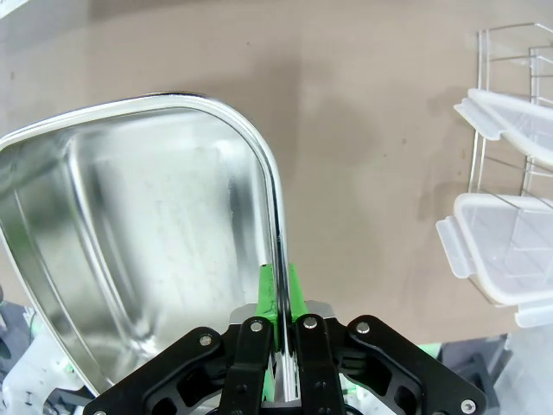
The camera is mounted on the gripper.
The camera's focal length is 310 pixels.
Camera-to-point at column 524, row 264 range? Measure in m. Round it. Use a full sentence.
From the viewpoint of this photo, the point at column 524, row 264 is 0.25 m away.
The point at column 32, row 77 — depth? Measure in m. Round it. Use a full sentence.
From the viewpoint of this photo, the point at column 32, row 77 is 0.31 m away.
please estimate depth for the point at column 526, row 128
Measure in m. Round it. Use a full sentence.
The camera sees the point at column 526, row 128 at a depth of 0.29 m.
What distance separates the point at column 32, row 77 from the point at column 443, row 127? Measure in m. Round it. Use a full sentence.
The straight-line distance between the point at column 32, row 77 and the point at column 443, row 127 is 0.53 m.
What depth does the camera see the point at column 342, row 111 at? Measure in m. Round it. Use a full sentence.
The distance between the lens and the point at column 342, row 111 is 0.31 m.
